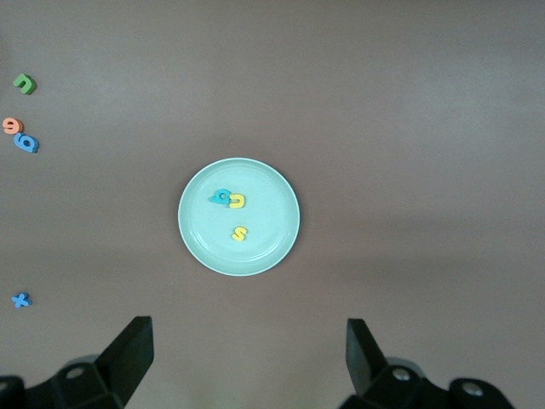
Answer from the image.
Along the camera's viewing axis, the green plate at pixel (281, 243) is 56.0 cm out.
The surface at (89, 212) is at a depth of 56.2 cm.
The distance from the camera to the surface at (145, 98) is 52.6 cm.
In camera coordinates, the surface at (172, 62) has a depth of 51.6 cm.
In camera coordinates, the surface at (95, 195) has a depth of 55.6 cm.
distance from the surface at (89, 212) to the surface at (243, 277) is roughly 28.7 cm
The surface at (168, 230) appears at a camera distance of 56.9 cm.
